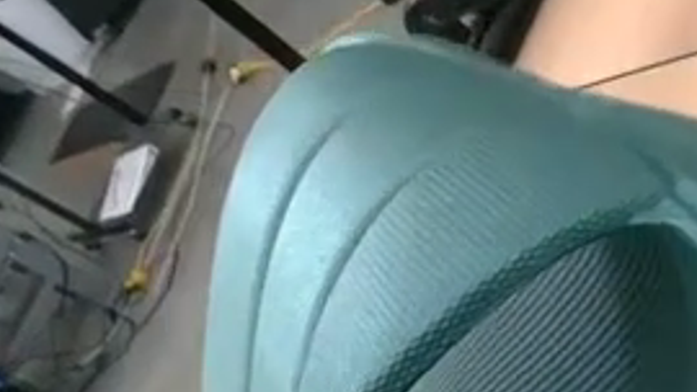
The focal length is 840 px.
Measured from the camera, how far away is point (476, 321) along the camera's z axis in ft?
0.31

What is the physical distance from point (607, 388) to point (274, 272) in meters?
0.06

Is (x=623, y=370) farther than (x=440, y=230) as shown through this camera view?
Yes

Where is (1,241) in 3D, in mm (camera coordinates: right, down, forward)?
(-1122, 141, 2600)

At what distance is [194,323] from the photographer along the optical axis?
2316 mm

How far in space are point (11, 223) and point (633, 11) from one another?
2.74 m

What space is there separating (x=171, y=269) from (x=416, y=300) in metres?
2.62

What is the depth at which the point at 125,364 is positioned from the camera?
100.07 inches

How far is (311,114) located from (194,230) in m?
2.56

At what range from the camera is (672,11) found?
0.39 m

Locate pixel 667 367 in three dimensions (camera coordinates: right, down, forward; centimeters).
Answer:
(4.6, 2.5, 12.5)

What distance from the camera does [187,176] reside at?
2.95 metres

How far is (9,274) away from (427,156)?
9.297ft

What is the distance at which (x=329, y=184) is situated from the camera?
0.414ft

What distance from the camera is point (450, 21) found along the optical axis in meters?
0.48

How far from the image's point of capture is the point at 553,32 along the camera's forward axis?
44.3 cm

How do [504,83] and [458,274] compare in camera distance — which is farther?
[504,83]

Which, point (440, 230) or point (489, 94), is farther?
point (489, 94)

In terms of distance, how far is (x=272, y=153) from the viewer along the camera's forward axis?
0.477 ft

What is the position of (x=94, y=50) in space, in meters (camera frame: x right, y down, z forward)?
(-1.311, -0.744, 4.303)

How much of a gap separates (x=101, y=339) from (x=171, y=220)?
0.47 meters
